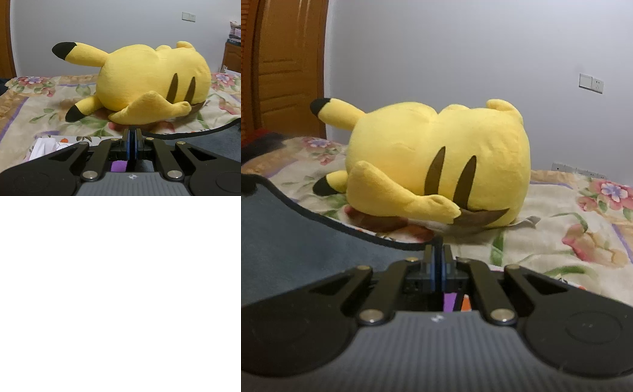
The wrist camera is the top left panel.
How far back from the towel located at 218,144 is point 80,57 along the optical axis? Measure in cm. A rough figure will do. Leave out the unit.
19
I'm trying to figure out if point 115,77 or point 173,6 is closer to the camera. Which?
point 115,77
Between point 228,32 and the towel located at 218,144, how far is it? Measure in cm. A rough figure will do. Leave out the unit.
186
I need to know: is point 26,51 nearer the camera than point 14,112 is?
no
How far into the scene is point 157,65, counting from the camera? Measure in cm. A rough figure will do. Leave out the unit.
41
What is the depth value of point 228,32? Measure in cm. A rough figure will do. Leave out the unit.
128
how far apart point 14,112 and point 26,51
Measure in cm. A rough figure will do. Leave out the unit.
128
